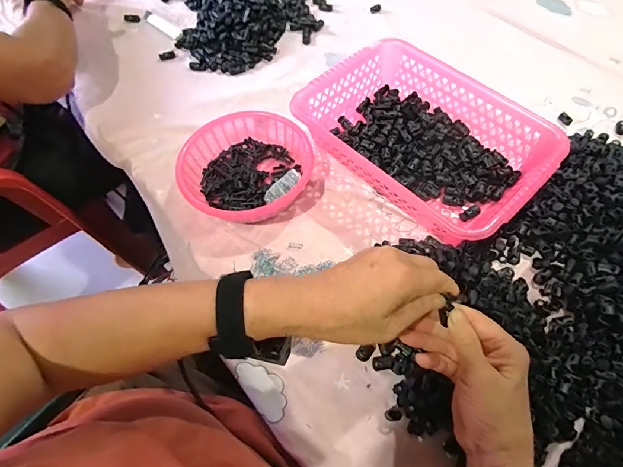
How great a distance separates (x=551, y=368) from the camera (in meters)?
0.346

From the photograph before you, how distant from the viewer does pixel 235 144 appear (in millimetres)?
549

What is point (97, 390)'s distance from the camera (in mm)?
438

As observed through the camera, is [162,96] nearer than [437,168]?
No

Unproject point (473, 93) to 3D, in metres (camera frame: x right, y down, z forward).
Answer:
(0.222, -0.191, 0.492)

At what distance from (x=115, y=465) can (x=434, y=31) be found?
75.8cm

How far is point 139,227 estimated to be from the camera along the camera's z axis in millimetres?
929

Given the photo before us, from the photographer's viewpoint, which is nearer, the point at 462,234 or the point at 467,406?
the point at 467,406

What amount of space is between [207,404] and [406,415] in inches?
8.22

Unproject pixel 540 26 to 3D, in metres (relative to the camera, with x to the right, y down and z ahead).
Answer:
(0.423, -0.381, 0.655)

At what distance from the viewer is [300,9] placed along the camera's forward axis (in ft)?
2.341

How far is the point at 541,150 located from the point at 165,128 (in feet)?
1.766

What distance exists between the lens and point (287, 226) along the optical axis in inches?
18.92

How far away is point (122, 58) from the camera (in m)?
0.681

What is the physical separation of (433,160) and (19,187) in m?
0.623

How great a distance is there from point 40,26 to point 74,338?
491mm

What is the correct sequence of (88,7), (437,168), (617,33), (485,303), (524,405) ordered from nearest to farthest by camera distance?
(524,405)
(485,303)
(437,168)
(617,33)
(88,7)

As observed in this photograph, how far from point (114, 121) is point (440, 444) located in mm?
622

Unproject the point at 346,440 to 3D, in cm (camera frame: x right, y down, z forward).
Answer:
(3.5, 20.2, 36.0)

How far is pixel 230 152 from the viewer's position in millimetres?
542

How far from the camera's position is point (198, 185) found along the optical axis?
51.1 cm

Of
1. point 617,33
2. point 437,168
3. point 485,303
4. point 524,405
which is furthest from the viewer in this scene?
point 617,33

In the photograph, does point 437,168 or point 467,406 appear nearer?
point 467,406
